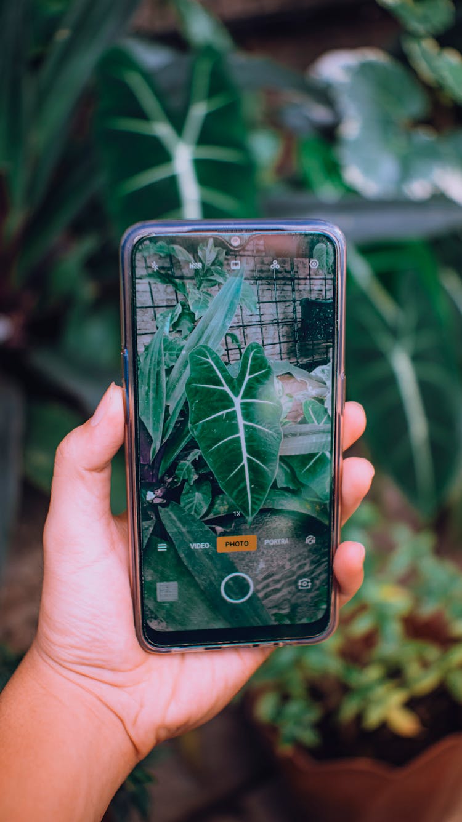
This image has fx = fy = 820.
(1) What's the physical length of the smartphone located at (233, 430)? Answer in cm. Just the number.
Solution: 15.8
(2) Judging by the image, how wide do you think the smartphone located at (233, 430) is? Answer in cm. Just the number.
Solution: 7.9
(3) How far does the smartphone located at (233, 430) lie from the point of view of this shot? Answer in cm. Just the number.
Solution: 30.8
